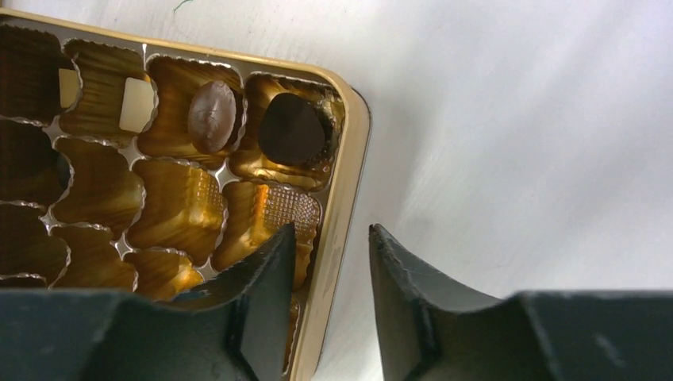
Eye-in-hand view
Across, is the dark chocolate at (290,127) bigger than 70 mm? Answer in JSON.
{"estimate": false}
Depth to the square gold tin, please. In millimeters, please. Answer in JSON.
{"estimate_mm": 168}
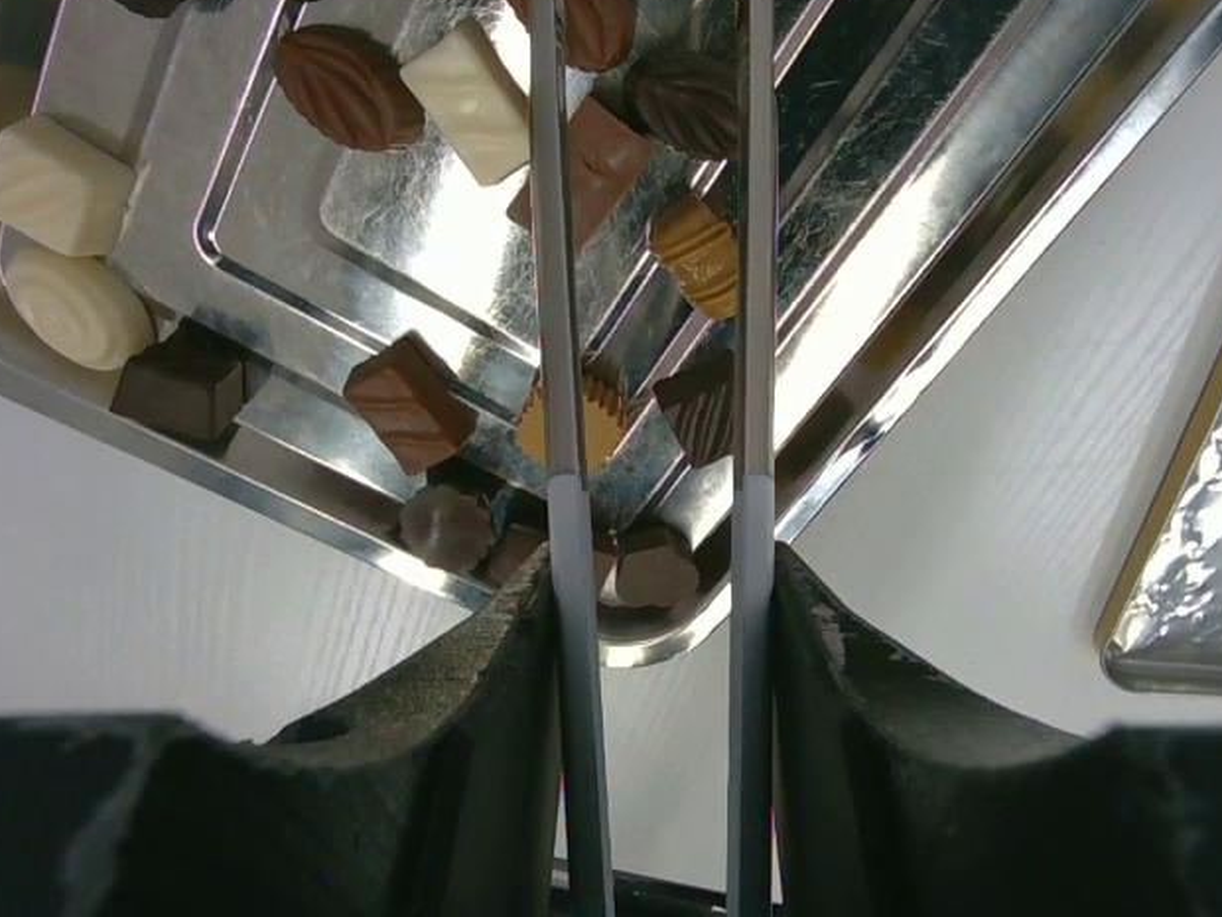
Depth to the brown chunk at (347,93), please. In millimeters, please. Answer in JSON.
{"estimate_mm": 198}
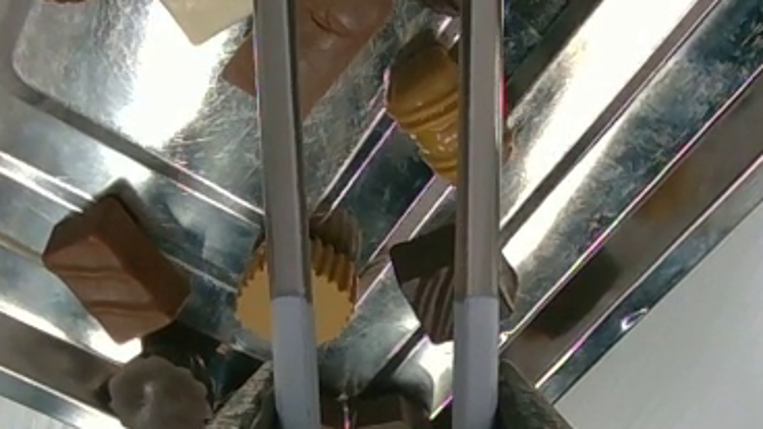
Depth to the brown chunk at (110,264), please. In millimeters, please. Answer in JSON.
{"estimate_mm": 223}
